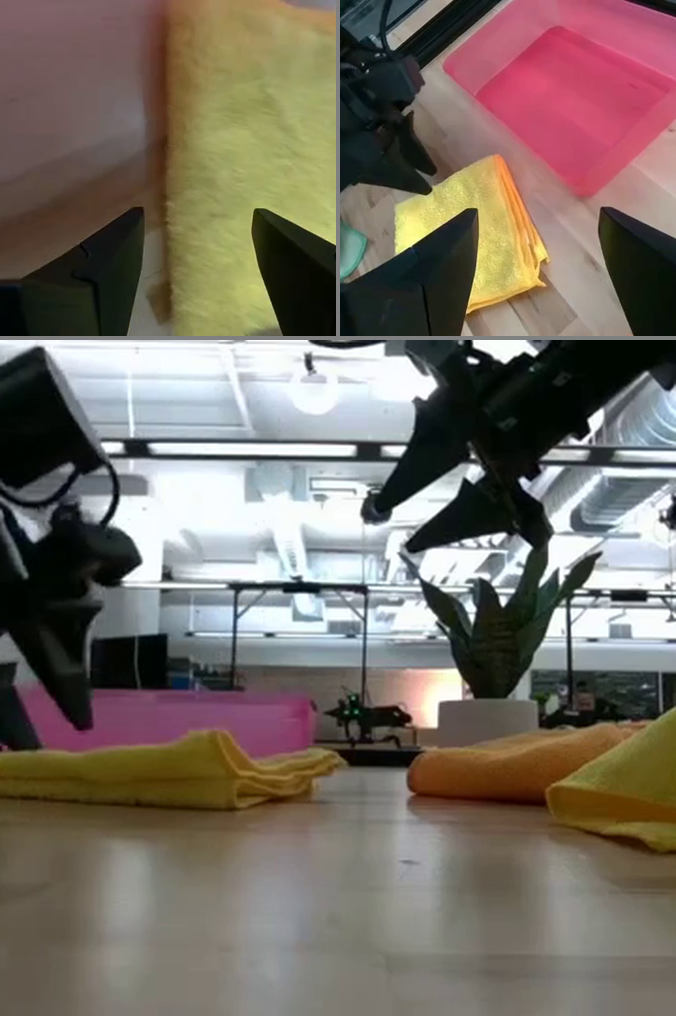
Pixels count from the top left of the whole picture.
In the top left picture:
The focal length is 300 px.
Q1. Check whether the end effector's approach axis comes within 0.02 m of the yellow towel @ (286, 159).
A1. No

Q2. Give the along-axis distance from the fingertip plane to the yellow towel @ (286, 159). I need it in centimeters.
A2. 5.5 cm

